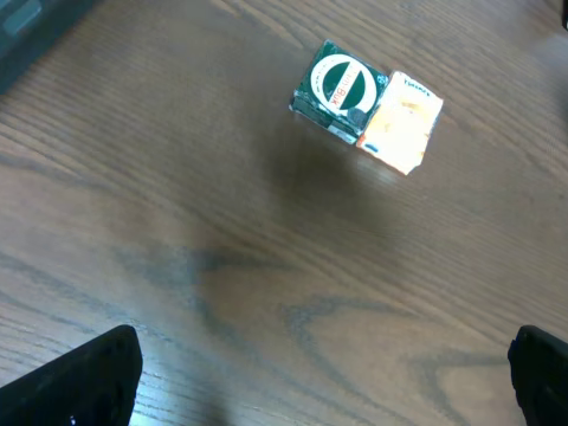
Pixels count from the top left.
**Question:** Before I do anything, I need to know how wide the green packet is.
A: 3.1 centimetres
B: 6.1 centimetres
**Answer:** B: 6.1 centimetres

